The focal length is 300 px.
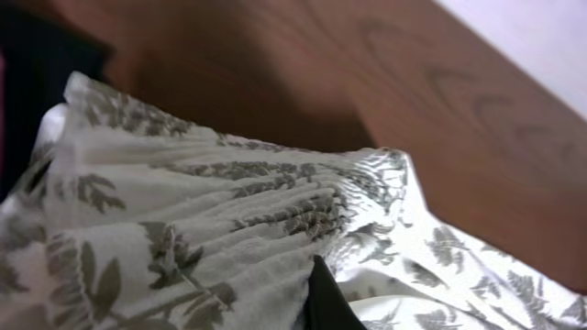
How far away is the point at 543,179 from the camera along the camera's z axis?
46.8 cm

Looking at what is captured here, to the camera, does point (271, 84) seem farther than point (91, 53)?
Yes

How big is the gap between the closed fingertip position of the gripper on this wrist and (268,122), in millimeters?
184

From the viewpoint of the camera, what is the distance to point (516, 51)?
0.444 metres

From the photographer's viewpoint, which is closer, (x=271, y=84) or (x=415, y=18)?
(x=271, y=84)

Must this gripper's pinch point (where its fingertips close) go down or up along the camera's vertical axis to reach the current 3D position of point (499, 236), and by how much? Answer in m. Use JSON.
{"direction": "down", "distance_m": 0.064}

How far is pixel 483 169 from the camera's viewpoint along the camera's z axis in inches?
15.73

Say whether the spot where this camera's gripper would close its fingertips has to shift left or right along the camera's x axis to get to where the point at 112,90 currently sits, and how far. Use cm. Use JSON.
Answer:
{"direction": "left", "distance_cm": 12.4}

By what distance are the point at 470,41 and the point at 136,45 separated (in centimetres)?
41.2

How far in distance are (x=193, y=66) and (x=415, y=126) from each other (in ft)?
0.819

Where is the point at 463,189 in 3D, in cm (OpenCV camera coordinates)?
(21.3, 3.1, 37.7)

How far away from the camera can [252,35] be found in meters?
0.263

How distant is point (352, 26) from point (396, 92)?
3.42 inches

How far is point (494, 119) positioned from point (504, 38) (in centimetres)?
12.1

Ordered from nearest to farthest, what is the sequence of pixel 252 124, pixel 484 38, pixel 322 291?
pixel 322 291 < pixel 252 124 < pixel 484 38

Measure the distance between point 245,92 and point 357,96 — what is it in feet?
0.396

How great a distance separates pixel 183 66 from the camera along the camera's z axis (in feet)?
0.771

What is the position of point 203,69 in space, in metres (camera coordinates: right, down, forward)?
(-0.076, -0.078, 0.241)

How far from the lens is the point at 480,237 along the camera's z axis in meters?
0.386

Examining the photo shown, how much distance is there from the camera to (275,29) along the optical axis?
273mm

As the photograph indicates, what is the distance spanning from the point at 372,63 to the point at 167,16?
0.676ft

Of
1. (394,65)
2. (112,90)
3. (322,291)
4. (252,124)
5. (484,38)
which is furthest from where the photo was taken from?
(484,38)

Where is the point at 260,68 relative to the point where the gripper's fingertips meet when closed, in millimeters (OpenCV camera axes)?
(-30, -119, 169)

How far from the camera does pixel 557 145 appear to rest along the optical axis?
49.5cm

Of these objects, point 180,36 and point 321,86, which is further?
point 321,86

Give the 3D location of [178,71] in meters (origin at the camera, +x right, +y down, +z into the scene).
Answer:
(-0.092, -0.074, 0.233)

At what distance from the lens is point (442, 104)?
1.215 ft
